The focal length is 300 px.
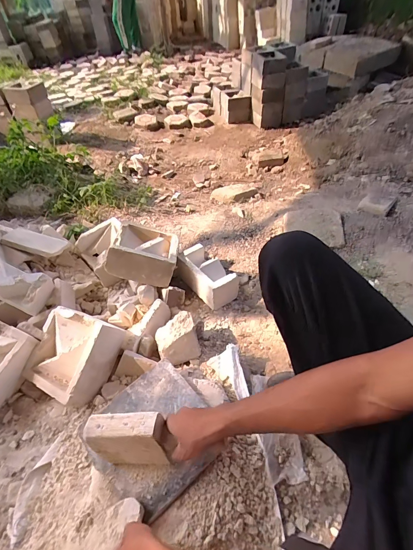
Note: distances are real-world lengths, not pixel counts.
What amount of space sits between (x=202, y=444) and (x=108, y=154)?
220.8cm

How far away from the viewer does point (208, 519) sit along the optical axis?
534mm

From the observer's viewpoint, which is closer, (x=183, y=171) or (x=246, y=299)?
(x=246, y=299)

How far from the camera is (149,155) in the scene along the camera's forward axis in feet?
7.36

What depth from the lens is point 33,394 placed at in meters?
0.78

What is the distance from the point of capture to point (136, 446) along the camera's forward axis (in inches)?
21.21

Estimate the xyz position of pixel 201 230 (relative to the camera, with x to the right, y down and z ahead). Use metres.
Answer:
(-0.021, -0.176, 1.166)

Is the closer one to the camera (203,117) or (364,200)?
(364,200)

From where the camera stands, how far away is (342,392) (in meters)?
0.37

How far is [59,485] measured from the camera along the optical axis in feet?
1.94

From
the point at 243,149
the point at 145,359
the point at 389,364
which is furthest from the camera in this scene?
the point at 243,149

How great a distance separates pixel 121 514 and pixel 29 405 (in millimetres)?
404

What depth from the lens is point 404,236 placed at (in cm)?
102.9

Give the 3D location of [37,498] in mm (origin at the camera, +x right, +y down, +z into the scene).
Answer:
(-337, 447, 596)

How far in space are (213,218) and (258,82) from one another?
5.003 feet

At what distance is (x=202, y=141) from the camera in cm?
240.1

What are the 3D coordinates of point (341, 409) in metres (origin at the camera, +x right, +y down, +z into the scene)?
(0.167, 0.166, 0.368)

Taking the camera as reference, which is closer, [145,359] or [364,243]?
[145,359]

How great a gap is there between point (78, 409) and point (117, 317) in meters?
0.26

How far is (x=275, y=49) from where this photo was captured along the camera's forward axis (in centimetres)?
218.9

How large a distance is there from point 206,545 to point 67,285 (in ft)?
2.53

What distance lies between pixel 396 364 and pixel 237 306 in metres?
0.62

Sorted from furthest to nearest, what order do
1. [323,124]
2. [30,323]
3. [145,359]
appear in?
[323,124], [30,323], [145,359]
